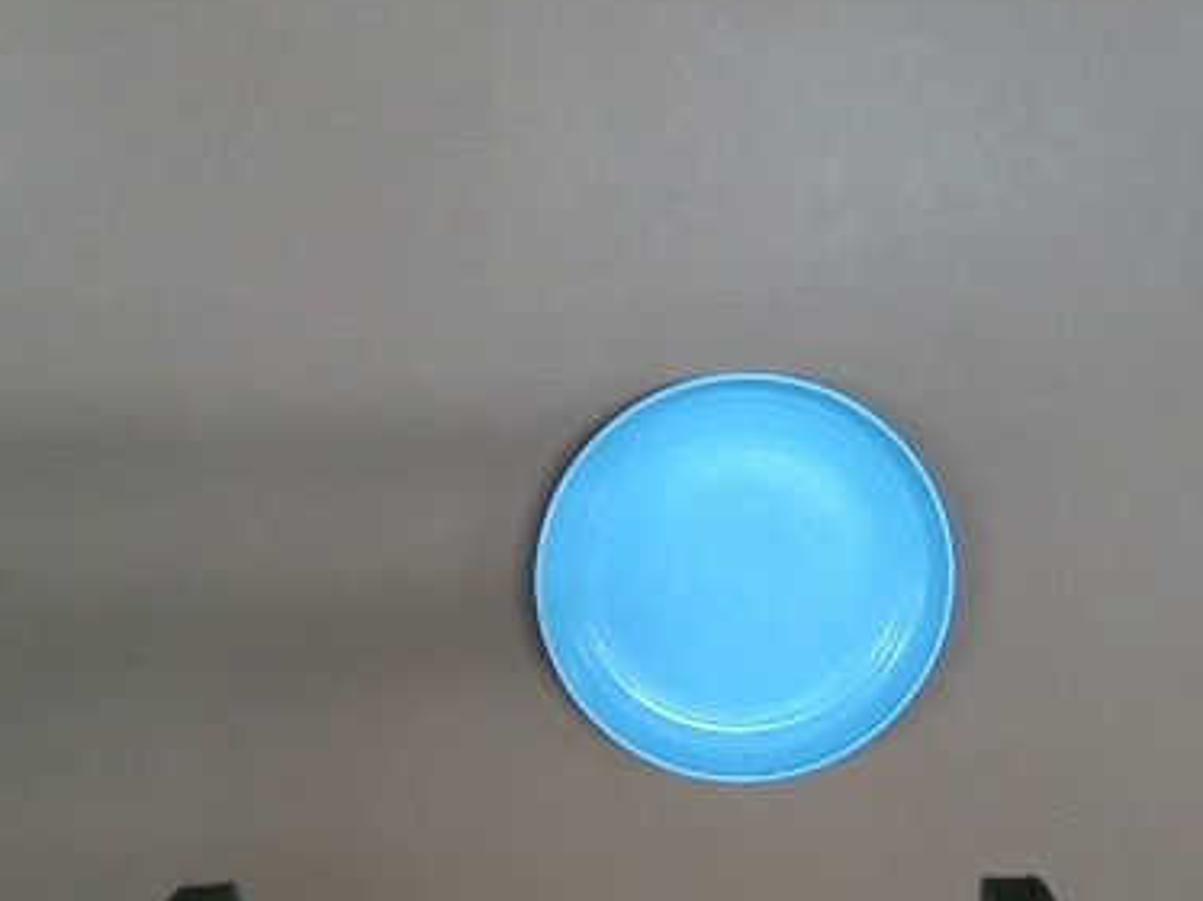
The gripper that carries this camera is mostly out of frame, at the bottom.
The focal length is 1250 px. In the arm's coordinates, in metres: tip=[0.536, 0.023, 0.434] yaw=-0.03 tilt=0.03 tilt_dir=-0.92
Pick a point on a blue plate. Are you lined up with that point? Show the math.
Blue plate: at (744, 567)
Going straight down, the gripper lands at: (650, 447)
Offset right in the image: about 0.045 m
Offset up in the image: about -0.061 m
Image right, in the arm's axes = (cos(yaw), sin(yaw)) = (cos(-0.03), sin(-0.03)) = (1.000, -0.030)
Image up, in the arm's axes = (-sin(yaw), cos(yaw)) = (0.030, 1.000)
Move = offset right * image right + offset up * image up = 0.045 * (1.000, -0.030) + (-0.061) * (0.030, 1.000) = (0.043, -0.062) m
Goal = tip + move = (0.536, 0.023) + (0.043, -0.062) = (0.579, -0.039) m
Length of the move = sqrt(0.043^2 + (-0.062)^2) = 0.075 m
Lined up (within 0.02 m)? 0.075 >= 0.02, so no
